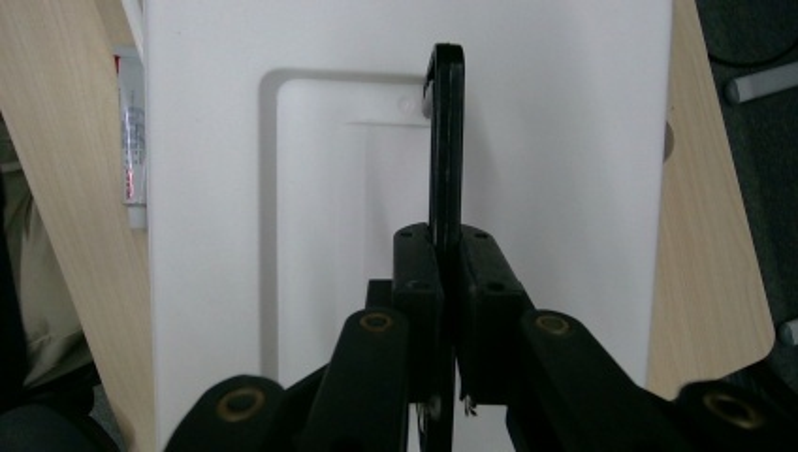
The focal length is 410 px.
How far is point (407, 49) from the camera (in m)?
0.113
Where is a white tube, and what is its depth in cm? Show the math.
Pixel: (128, 63)
Edges: (129, 47), (138, 228)
Size in the image = √((138 − 129)² + (228 − 47)²) = 181 px
Actual size ≈ 13.7 cm
Distance from the camera = focal length × actual size ÷ size in the image = 410 × 13.7 ÷ 181 = 31.0 cm
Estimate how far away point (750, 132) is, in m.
1.176
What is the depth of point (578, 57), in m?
0.123
